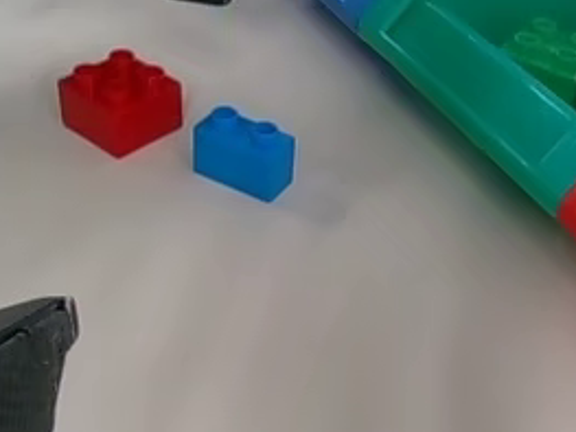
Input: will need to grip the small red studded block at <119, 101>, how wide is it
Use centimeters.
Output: Just about 4.1 cm.
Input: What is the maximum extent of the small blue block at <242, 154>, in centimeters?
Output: It's about 3.6 cm long.
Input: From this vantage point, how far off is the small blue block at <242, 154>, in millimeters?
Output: The depth is 291 mm.
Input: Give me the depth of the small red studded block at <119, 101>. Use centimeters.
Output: Looks like 29.9 cm.
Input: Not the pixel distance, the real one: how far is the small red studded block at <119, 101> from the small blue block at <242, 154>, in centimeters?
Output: Approximately 4.8 cm.
